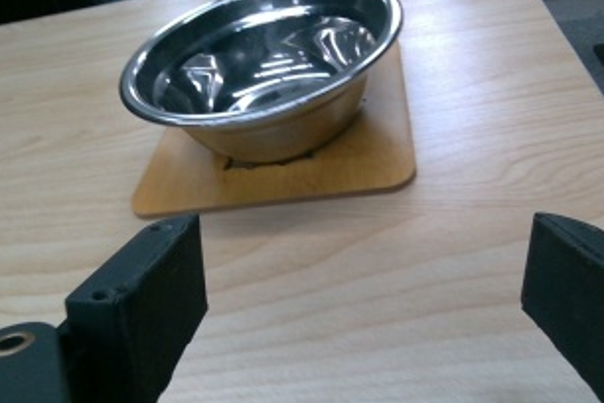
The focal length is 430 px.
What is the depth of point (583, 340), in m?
0.078
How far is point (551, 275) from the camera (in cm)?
8.6
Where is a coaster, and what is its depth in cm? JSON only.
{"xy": [362, 164], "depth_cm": 19.6}
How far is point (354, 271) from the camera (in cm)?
16.2
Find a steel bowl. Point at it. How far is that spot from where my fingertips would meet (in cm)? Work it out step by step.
Where the fingertips would meet: at (362, 236), depth ~ 11.2 cm
Steel bowl: at (247, 76), depth ~ 25.3 cm
Forward = object depth - fingertip depth = 25.3 - 11.2 = 14.1 cm
Right of the fingertips ~ -5.7 cm
Down from the fingertips ~ -8.6 cm
Straight-line distance = sqrt(forward**2 + right**2 + down**2) = sqrt(14.1**2 + (-5.7)**2 + (-8.6)**2) = 17.5 cm
